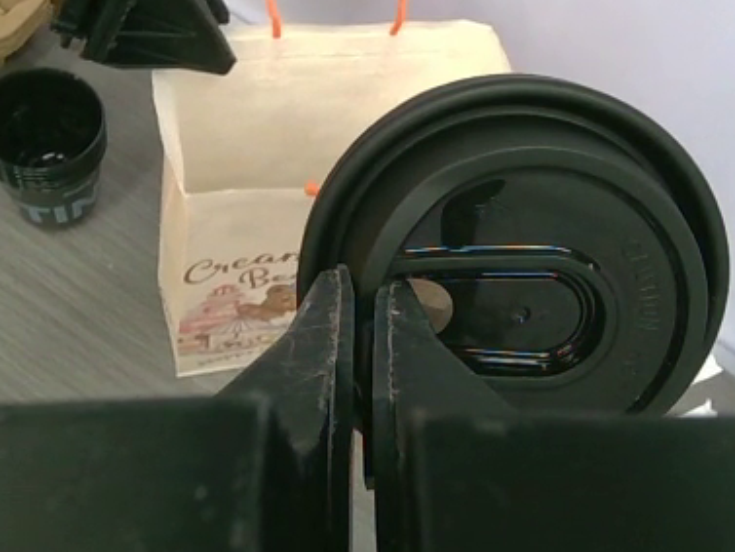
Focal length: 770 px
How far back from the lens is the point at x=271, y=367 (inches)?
Its depth is about 3.8 inches.
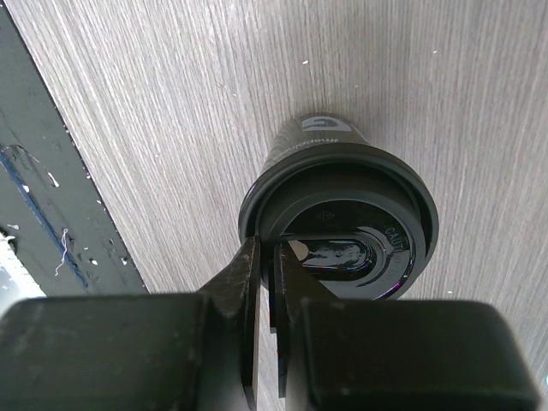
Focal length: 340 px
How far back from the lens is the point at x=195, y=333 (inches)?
Its depth is about 1.6 inches.
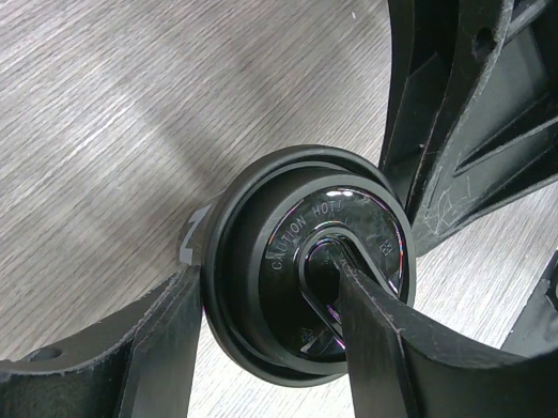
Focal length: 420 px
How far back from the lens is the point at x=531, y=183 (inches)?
Its depth is about 6.3 inches.
